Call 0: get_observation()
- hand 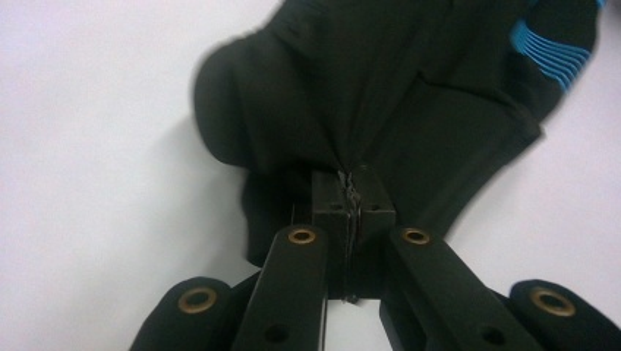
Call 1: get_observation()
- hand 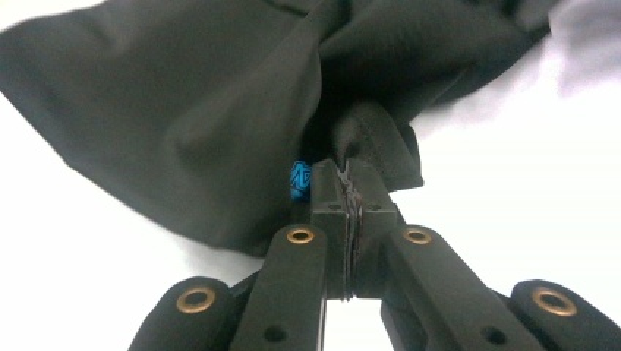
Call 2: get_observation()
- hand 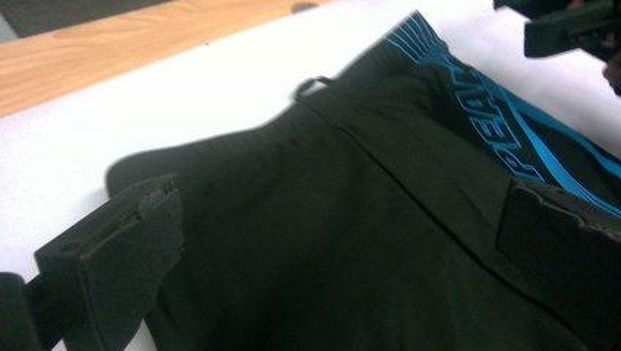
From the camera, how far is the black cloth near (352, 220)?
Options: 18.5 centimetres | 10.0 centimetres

18.5 centimetres

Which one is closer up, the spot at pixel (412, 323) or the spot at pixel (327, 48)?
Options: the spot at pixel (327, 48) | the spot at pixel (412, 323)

the spot at pixel (412, 323)

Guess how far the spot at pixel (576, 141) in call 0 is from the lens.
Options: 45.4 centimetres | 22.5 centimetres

22.5 centimetres

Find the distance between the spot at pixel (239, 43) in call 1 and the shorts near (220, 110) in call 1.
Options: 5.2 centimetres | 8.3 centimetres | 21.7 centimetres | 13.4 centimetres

5.2 centimetres

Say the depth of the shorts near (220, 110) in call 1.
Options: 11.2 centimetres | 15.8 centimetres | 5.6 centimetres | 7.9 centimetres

15.8 centimetres

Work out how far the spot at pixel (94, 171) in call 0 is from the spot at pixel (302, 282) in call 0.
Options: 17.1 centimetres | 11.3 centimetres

17.1 centimetres

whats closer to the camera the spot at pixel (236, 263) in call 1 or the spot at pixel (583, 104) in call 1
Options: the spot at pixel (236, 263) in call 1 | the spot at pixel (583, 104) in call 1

the spot at pixel (236, 263) in call 1

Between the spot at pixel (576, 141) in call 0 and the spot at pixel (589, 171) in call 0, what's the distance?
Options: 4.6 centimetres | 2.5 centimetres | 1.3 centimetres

2.5 centimetres

